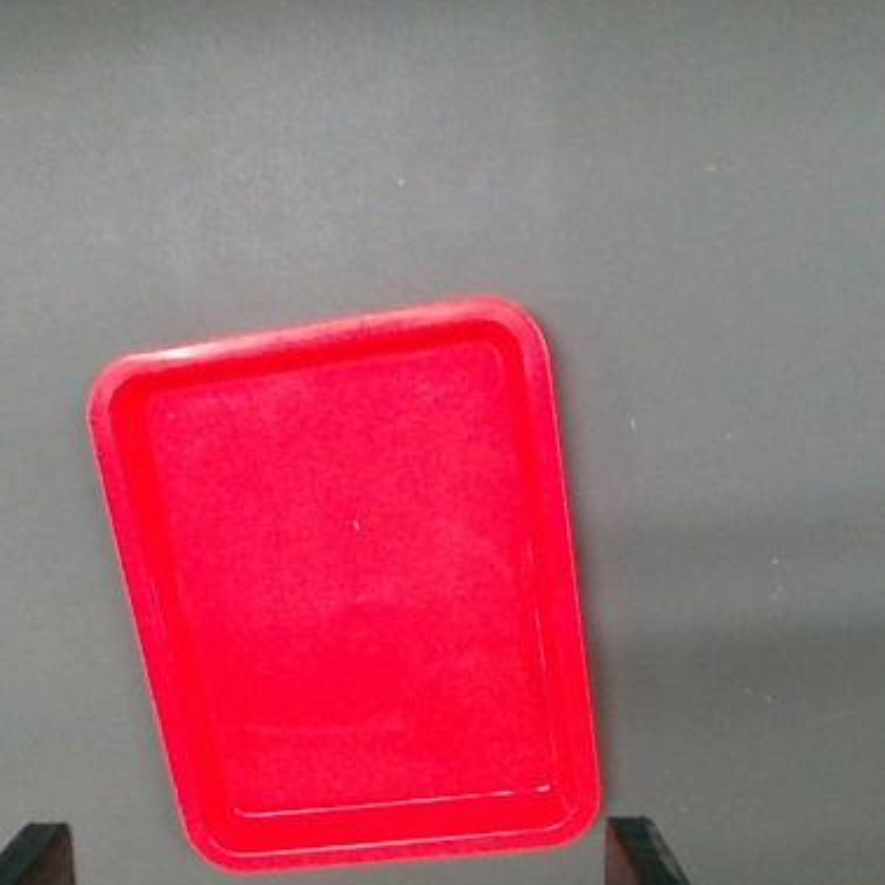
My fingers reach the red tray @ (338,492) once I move 3 centimeters to the left, 5 centimeters up and 39 centimeters forward.
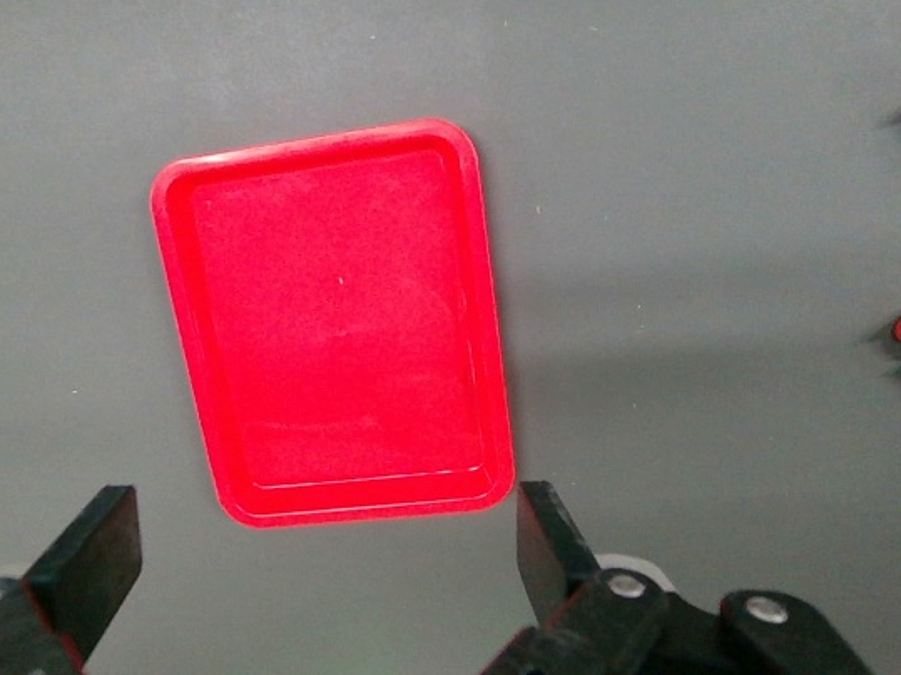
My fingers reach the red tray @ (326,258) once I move 3 centimeters to the left, 5 centimeters up and 39 centimeters forward.
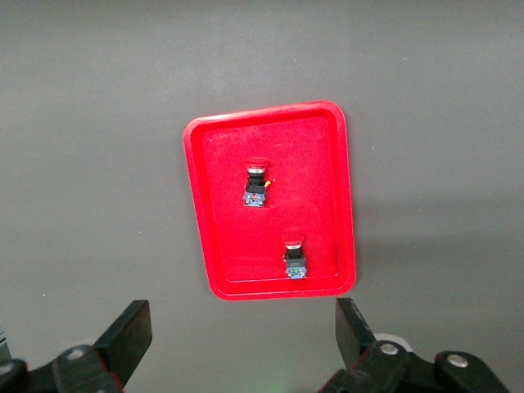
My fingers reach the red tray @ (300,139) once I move 7 centimeters to the right, 13 centimeters up and 38 centimeters forward.
